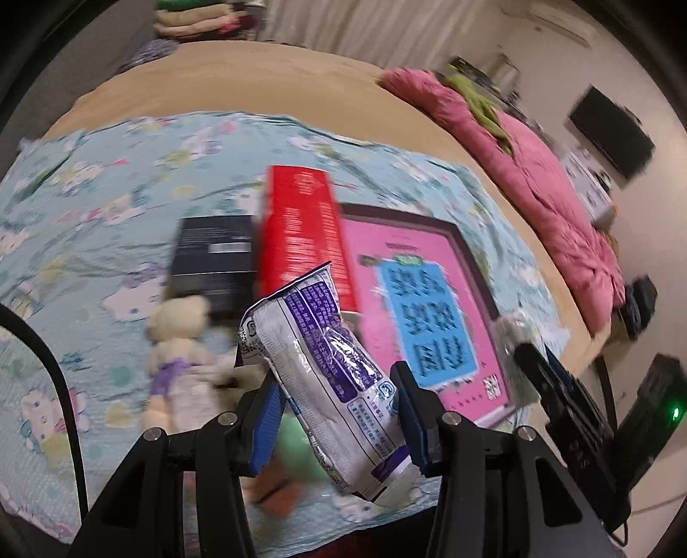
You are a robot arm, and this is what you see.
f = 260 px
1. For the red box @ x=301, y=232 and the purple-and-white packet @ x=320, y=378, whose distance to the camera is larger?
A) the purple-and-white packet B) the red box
B)
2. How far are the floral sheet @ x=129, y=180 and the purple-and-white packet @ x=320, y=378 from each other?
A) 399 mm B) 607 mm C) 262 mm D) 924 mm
A)
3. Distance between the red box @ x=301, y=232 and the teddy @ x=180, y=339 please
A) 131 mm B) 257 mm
A)
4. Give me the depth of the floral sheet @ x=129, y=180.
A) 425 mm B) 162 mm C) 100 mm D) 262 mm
D)
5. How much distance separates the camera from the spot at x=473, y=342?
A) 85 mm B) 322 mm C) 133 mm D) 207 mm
B)
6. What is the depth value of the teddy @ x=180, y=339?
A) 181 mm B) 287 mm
A)
